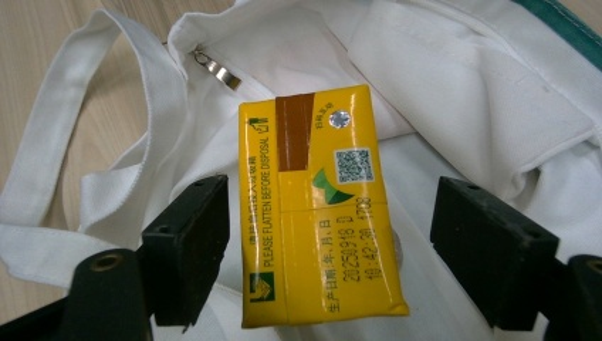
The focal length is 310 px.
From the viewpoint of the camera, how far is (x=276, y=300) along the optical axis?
0.248 ft

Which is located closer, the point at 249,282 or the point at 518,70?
the point at 249,282

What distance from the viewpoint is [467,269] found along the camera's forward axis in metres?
0.08

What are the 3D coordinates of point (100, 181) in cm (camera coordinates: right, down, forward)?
(-9.4, 0.5, 14.4)

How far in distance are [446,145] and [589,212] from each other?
0.07 meters

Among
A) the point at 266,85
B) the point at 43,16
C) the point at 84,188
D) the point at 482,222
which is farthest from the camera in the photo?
the point at 43,16

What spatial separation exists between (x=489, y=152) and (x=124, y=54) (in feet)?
0.85

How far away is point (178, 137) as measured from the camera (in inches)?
6.47

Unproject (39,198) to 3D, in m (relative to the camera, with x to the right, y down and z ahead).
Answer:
(-0.162, 0.017, 0.189)

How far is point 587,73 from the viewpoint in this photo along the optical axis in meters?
0.15

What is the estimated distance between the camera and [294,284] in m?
0.08

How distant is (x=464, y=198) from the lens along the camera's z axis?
0.271ft

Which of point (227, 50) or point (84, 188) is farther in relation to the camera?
point (227, 50)

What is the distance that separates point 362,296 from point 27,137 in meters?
0.23

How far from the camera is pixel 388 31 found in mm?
187

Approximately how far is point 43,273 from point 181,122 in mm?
91

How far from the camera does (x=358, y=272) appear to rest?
0.247 ft

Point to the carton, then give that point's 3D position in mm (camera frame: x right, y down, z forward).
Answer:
(313, 270), at (3, 25, 77)
